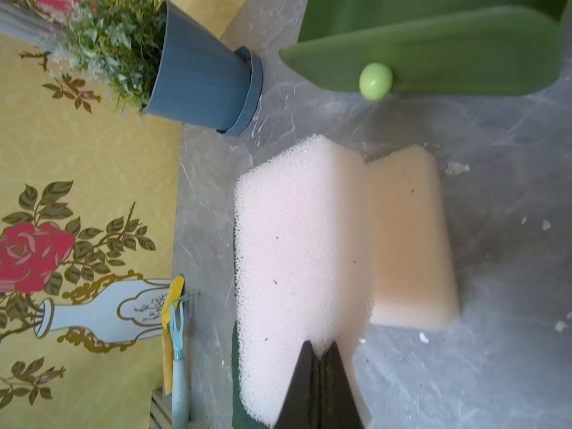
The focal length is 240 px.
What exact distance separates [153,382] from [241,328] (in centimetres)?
63.6

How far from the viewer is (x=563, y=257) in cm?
10.9

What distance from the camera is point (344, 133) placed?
0.235 metres

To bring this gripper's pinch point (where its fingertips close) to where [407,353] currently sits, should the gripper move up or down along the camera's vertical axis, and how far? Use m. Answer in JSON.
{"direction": "down", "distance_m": 0.044}

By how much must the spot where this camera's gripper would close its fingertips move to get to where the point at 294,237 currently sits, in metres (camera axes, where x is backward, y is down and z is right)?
(-0.013, -0.041, -0.008)

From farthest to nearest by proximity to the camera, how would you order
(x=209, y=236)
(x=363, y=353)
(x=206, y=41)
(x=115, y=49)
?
(x=209, y=236)
(x=206, y=41)
(x=115, y=49)
(x=363, y=353)

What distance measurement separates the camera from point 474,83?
0.135 meters

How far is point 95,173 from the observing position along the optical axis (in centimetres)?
58.7

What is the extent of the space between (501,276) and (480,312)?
0.025m

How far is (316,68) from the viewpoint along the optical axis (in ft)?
0.682

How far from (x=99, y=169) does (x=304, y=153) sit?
0.642 meters

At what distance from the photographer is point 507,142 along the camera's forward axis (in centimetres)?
13.3

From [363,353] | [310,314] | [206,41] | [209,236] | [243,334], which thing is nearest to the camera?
[310,314]

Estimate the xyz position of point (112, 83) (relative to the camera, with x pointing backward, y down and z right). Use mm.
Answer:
(-324, -149, -209)

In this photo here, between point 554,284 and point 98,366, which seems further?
point 98,366

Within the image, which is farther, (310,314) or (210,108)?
(210,108)

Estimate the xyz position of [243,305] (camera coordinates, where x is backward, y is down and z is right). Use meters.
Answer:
(-0.142, 0.049, -0.023)

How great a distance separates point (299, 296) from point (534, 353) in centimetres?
13.5

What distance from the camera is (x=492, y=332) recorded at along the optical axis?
0.424 feet

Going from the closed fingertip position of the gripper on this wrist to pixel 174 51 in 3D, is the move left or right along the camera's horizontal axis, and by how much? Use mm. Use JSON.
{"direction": "left", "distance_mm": 141}

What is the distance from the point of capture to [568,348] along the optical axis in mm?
104

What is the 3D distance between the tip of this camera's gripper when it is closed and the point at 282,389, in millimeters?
20

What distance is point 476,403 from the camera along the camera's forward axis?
131 mm

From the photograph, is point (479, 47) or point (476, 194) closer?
point (479, 47)

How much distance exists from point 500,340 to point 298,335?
12.6cm

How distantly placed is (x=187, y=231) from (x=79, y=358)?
0.313m

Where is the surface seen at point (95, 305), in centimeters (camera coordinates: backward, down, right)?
(-56.2, 18.0, -39.7)
